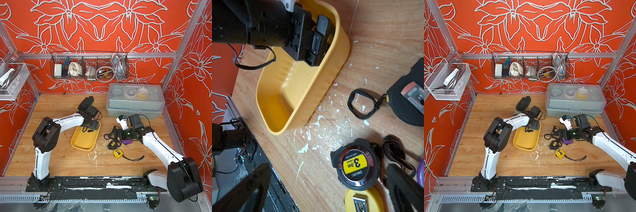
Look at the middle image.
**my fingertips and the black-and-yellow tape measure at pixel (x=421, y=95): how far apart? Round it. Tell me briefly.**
Close to 12 centimetres.

